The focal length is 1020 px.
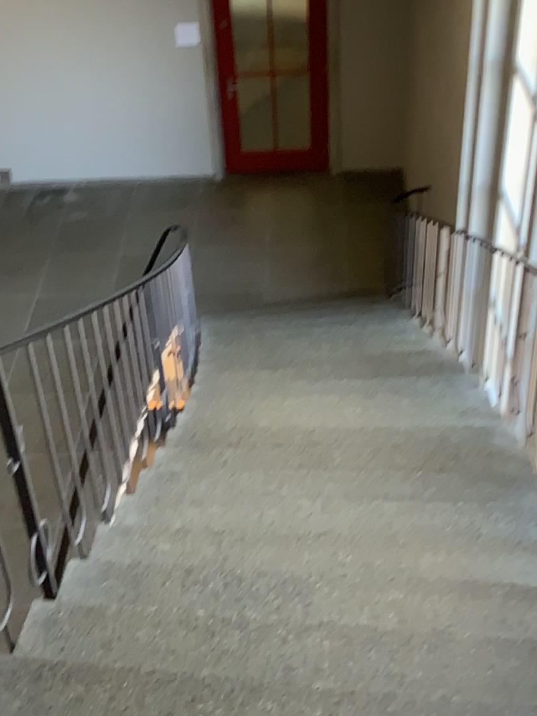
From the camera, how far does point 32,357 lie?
2823 mm

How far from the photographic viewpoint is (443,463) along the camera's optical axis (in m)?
4.17

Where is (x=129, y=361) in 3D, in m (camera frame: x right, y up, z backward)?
(-0.54, -0.02, -4.01)

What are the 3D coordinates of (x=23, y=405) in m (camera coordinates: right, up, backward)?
(-0.65, -0.13, -2.73)

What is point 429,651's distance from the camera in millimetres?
2663

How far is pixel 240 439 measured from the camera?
14.6 ft

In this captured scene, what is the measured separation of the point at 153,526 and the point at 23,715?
127 centimetres

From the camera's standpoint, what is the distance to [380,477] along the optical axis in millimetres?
4006

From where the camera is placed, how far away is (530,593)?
3.04m

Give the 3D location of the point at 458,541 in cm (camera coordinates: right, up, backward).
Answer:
(62, -60, -342)

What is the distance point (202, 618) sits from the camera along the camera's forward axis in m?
2.86

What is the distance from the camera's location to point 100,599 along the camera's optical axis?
3000mm

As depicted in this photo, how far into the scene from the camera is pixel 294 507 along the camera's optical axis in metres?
3.73
